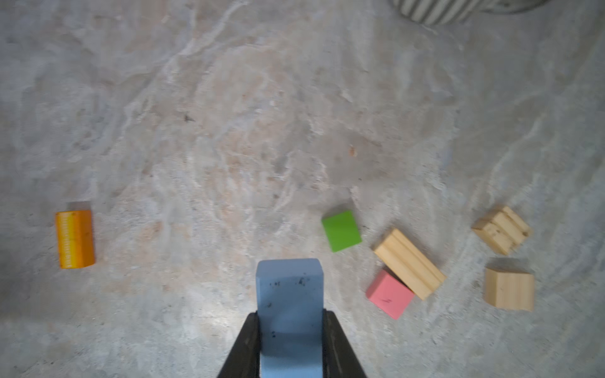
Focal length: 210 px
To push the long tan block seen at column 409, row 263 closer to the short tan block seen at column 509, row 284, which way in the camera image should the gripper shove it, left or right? Right
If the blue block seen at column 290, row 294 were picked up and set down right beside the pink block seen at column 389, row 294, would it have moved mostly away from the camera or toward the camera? Away from the camera
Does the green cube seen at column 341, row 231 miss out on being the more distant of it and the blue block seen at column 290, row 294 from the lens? No
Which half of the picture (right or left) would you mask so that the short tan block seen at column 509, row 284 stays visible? Left
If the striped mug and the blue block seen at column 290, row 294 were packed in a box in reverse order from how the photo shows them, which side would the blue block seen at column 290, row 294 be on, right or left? Right
